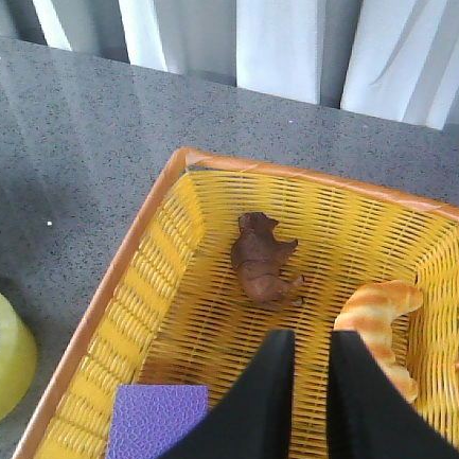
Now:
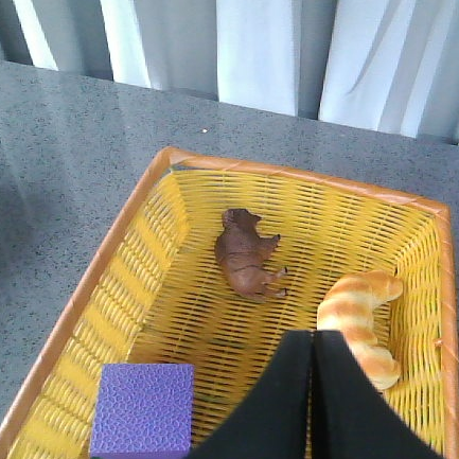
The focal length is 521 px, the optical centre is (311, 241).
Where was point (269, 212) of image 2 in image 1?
[287, 215]
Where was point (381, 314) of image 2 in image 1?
[399, 325]
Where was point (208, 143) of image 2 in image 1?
[225, 134]
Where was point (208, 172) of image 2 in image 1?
[225, 173]
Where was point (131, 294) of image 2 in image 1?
[146, 302]
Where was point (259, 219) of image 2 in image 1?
[276, 223]
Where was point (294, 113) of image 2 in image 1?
[315, 101]
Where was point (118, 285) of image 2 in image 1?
[132, 296]
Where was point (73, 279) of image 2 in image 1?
[88, 281]
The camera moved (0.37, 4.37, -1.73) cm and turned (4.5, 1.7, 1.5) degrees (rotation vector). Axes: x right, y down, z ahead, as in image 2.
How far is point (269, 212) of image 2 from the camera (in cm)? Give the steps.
Match in image 1: (287, 215)
Lens distortion: small
With the camera's turn undone = (287, 215) rotated by (-4.5, -1.7, -1.5) degrees = (271, 257)
Shift in y = 257 − 212 = 45 px
Pixels from centre = 257 − 241 = 16 px
Depth = (focal length × move down − pixels from centre × move ahead) ÷ shift = (521 × 4.37 − 16 × (-1.73)) ÷ 45 = (2276.77 − (-27.68)) ÷ 45 = 2304.45 ÷ 45 = 51.2 cm
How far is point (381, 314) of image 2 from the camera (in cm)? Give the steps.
Match in image 1: (399, 325)
Lens distortion: small
With the camera's turn undone = (399, 325) rotated by (-4.5, -1.7, -1.5) degrees = (387, 365)
Shift in y = 365 − 314 = 51 px
Pixels from centre = 365 − 241 = 124 px
Depth = (focal length × move down − pixels from centre × move ahead) ÷ shift = (521 × 4.37 − 124 × (-1.73)) ÷ 51 = (2276.77 − (-214.52)) ÷ 51 = 2491.29 ÷ 51 = 48.8 cm
